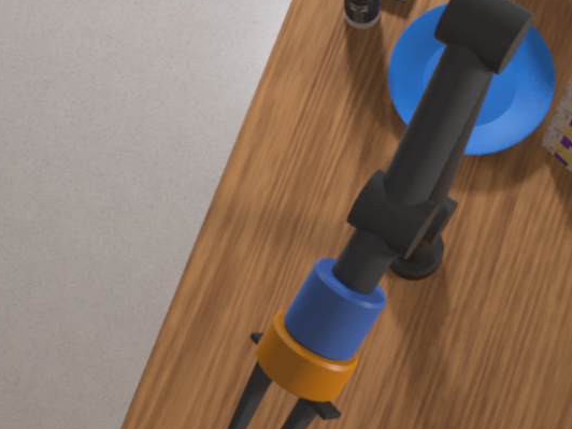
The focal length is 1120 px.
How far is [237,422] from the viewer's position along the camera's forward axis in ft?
3.392

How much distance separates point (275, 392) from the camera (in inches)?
52.59

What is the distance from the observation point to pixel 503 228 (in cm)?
137.4

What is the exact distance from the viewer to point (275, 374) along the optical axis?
0.962 metres

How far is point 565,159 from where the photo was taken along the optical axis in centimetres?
137.5

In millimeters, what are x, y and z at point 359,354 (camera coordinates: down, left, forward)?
(167, -88, 1342)

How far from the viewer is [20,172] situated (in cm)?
228.3

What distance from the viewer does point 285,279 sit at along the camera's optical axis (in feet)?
4.507

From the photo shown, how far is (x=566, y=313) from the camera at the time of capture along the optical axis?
134.0cm

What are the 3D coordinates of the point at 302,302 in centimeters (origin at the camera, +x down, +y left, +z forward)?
(7.5, -1.4, 95.6)

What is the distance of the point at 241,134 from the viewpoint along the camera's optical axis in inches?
56.28

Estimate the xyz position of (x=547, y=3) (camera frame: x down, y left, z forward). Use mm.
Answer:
(-274, -340, 1453)
